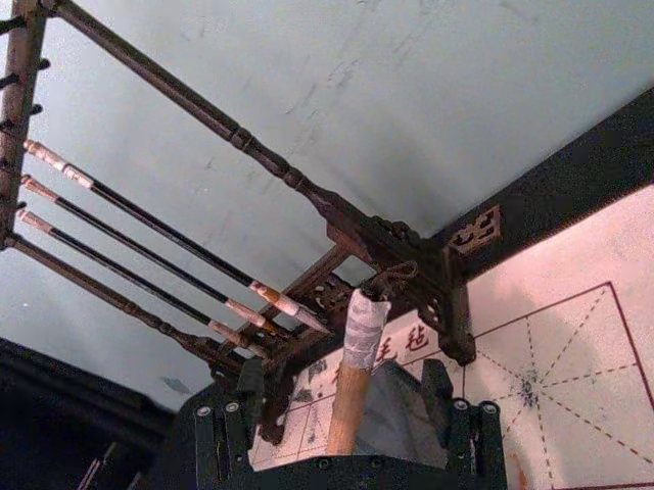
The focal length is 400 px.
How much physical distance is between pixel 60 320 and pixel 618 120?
87.2 cm

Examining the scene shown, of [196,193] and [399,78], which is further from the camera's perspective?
[196,193]

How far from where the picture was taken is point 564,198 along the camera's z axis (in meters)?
0.279

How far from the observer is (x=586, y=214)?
0.831ft

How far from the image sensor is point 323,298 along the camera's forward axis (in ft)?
1.085

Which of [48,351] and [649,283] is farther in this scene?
[48,351]

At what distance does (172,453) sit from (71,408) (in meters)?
0.277

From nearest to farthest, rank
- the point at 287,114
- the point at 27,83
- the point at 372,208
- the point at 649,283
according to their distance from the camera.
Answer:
1. the point at 649,283
2. the point at 27,83
3. the point at 287,114
4. the point at 372,208

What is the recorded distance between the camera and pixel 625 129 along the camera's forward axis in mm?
268

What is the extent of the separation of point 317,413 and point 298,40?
1.099ft

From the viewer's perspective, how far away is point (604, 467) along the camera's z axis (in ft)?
0.558

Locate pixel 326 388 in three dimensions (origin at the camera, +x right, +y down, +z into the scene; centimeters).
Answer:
(0.2, 14.5, 40.5)

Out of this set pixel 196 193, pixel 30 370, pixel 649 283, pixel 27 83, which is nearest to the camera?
pixel 649 283

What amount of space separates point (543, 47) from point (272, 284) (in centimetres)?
38.2

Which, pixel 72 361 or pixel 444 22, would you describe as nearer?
pixel 444 22

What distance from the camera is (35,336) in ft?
2.705

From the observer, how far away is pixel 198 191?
1.445ft

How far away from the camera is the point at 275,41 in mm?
309

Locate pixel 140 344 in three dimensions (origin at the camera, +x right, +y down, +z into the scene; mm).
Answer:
(-346, 187, 753)

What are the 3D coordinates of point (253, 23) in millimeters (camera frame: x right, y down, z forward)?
(-54, -169, 304)

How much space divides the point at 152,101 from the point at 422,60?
0.804 feet

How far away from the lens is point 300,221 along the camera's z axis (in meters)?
0.439
